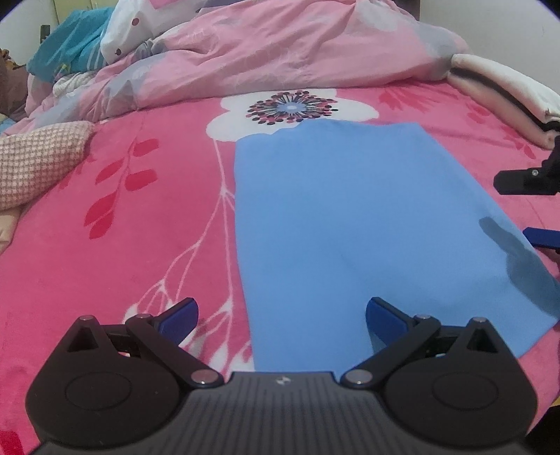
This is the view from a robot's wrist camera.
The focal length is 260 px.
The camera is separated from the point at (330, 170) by 22.9 cm.
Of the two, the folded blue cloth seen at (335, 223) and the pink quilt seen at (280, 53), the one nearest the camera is the folded blue cloth.
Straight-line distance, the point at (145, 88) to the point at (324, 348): 54.9 cm.
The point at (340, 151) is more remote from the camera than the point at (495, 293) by 11.1 cm.
